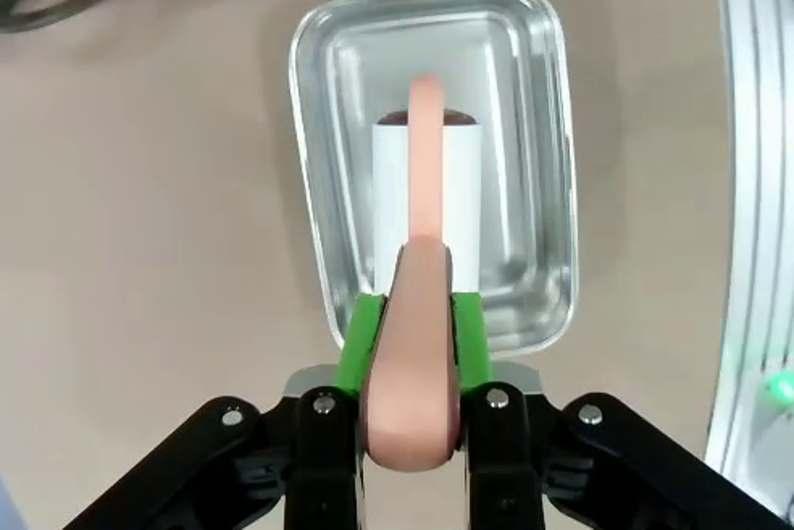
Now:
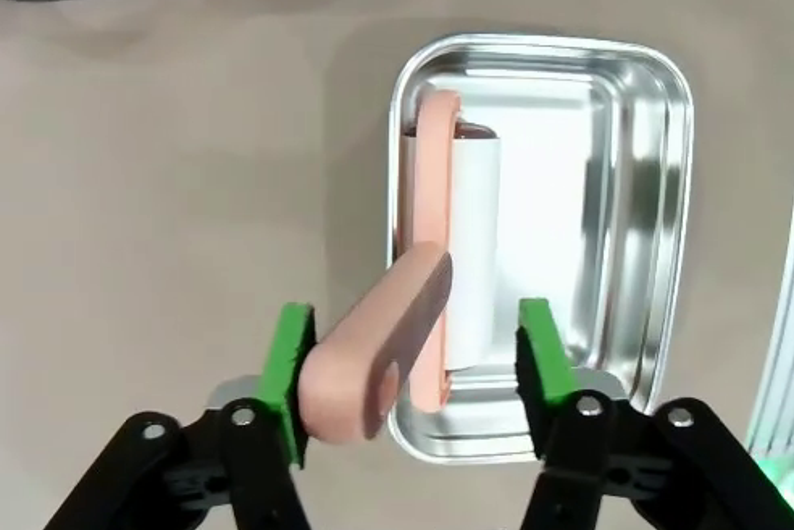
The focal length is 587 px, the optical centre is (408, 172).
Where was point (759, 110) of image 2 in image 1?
[670, 20]
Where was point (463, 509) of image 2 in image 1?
hidden
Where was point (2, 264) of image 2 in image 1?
[33, 243]
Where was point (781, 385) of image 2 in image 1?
[788, 294]
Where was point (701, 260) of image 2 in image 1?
[630, 169]
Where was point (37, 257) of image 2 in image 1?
[60, 233]
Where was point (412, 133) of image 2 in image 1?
moved
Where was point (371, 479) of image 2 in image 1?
hidden
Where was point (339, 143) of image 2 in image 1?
[278, 103]
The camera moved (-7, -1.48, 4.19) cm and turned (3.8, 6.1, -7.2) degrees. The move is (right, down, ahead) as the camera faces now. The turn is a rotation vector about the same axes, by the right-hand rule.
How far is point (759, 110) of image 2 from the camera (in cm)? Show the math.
In image 1: (670, 20)
Lens distortion: too large to triangulate
Estimated depth: about 28.8 cm
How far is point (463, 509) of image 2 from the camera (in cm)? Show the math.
In image 1: hidden, so can't triangulate
Estimated depth: about 30.9 cm
